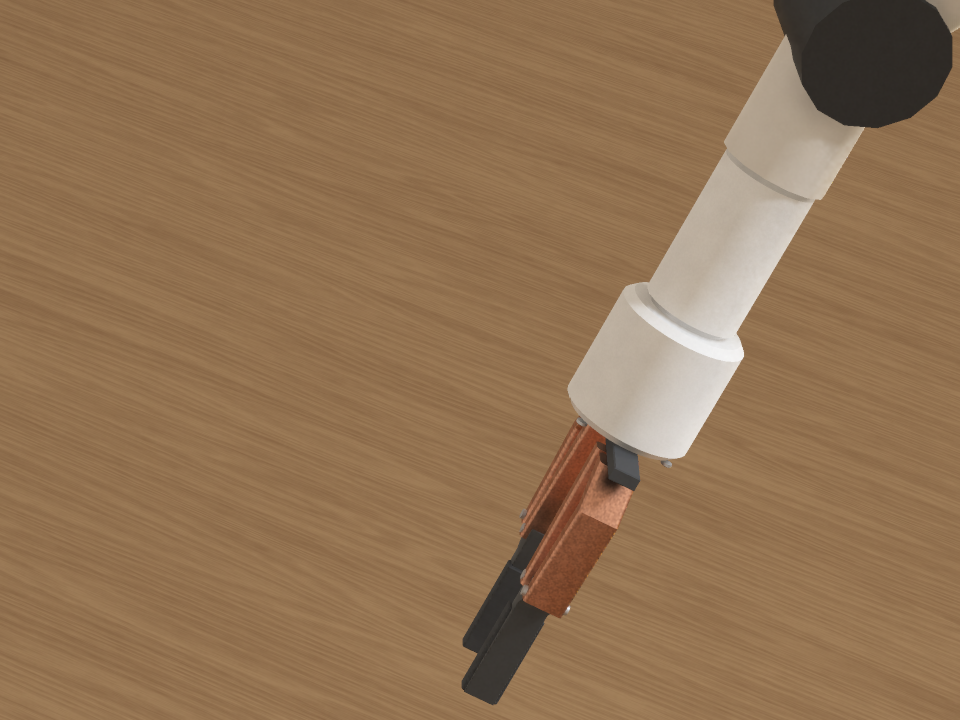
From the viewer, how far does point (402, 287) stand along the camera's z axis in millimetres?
3978

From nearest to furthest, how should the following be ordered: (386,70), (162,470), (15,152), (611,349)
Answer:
(611,349) < (162,470) < (15,152) < (386,70)

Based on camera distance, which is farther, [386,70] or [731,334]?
[386,70]

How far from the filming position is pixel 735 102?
14.772 ft

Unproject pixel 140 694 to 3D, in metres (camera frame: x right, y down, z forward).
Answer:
(-0.348, 0.343, 3.266)

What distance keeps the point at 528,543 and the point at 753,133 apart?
0.714 ft

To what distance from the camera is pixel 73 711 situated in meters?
3.230

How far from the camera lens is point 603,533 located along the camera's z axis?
1304mm

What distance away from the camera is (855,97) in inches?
49.38

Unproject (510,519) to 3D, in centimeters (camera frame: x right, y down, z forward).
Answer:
(3.4, 18.0, 360.4)

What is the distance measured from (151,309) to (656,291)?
259.7 cm

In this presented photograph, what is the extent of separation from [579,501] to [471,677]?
0.094 metres

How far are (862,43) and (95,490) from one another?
238.8cm

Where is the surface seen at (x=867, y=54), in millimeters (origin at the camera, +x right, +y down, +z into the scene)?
(151, -119, 1244)

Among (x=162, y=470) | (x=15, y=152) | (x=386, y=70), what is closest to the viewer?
(x=162, y=470)

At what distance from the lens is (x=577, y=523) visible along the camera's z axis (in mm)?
1302

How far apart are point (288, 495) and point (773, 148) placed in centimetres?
234.9

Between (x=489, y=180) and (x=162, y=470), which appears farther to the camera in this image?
(x=489, y=180)

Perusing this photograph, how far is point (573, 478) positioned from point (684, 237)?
0.128 m

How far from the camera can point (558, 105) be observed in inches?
174.17

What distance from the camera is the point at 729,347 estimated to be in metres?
1.310

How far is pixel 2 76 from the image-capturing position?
4.278 m

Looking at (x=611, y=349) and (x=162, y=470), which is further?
(x=162, y=470)
